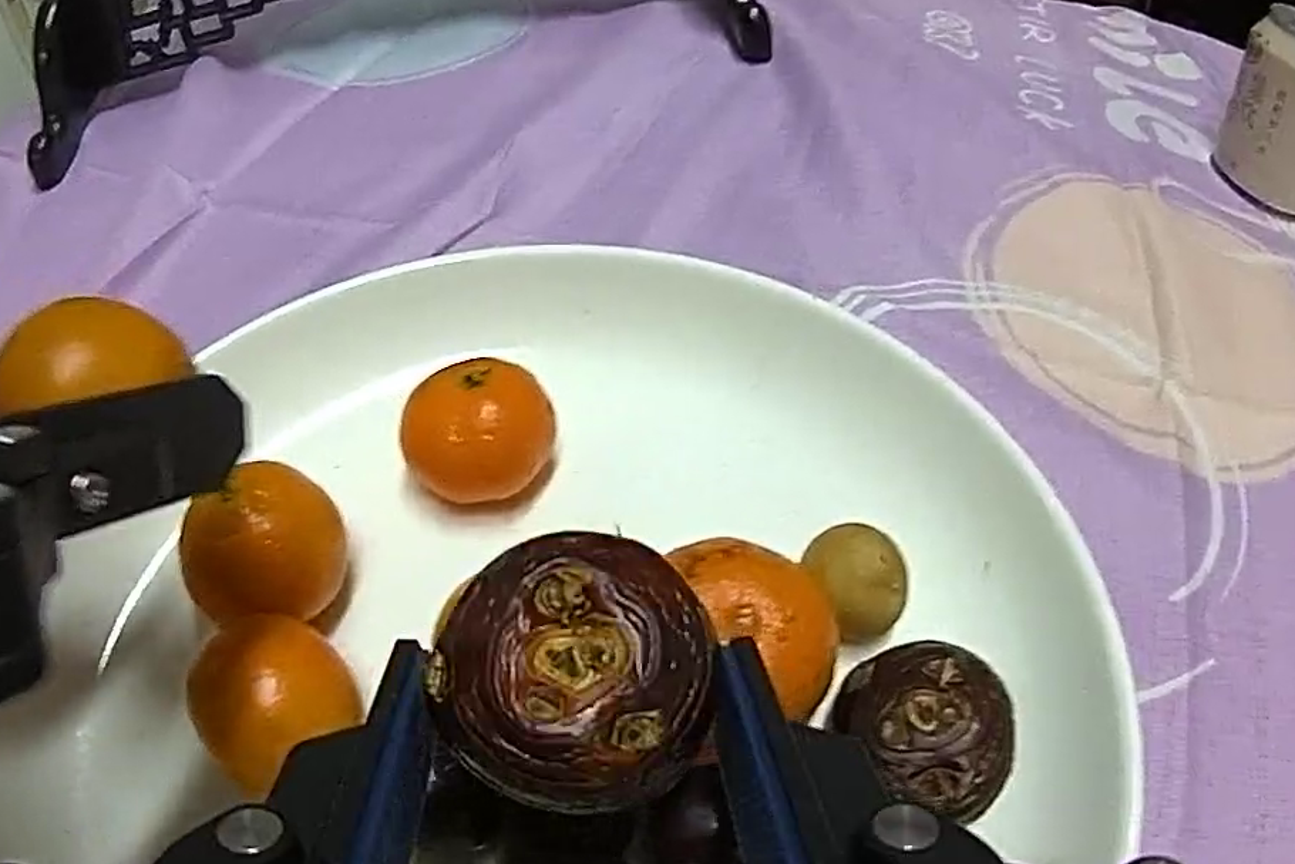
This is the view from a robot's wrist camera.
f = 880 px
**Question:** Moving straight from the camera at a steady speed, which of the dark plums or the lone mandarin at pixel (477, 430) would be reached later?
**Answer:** the lone mandarin

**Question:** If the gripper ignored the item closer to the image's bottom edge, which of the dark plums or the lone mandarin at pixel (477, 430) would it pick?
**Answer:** the lone mandarin

